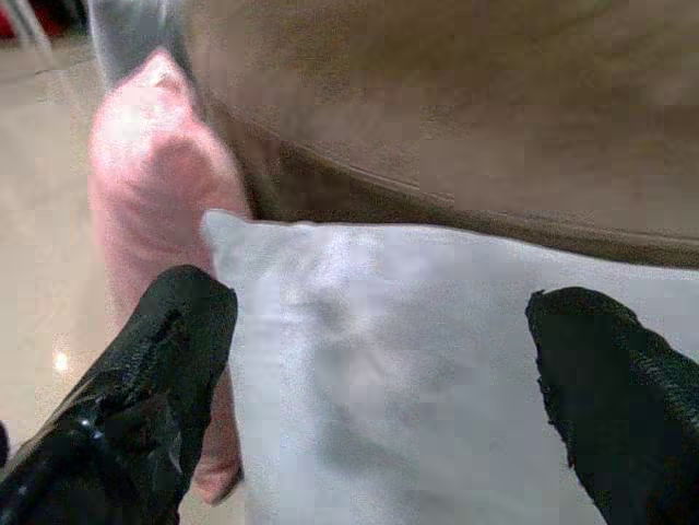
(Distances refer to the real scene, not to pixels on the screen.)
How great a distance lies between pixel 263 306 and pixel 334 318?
0.132ft

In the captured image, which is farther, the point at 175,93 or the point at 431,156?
the point at 175,93

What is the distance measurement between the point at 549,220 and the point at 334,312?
0.348 ft

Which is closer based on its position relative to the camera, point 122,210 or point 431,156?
point 431,156

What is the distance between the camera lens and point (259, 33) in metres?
0.311

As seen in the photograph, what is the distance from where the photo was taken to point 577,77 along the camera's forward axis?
8.46 inches

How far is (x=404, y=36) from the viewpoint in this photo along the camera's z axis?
254mm

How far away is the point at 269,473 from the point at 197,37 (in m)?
0.350

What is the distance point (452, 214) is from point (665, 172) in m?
0.091

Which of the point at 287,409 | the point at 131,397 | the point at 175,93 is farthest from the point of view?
the point at 175,93

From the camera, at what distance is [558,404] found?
90 mm

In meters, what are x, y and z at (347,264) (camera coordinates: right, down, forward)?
(0.000, 0.002, 0.192)

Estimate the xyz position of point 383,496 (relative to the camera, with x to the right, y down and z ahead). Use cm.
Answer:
(1.4, 9.0, 16.8)

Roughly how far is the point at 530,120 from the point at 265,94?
16.7 cm

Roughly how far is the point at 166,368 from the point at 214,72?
0.324m

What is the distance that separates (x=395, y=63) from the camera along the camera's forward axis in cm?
24.5

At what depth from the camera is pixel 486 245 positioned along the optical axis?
0.180m

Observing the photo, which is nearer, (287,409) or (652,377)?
(652,377)

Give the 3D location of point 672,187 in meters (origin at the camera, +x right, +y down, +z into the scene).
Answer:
(0.138, -0.030, 0.186)

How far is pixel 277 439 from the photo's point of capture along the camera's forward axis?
19.3 cm

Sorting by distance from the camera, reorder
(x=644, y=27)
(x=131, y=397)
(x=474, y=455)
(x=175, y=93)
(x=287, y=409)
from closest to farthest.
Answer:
(x=131, y=397)
(x=474, y=455)
(x=287, y=409)
(x=644, y=27)
(x=175, y=93)

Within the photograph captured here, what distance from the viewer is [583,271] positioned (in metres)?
0.168

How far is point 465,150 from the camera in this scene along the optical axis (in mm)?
214
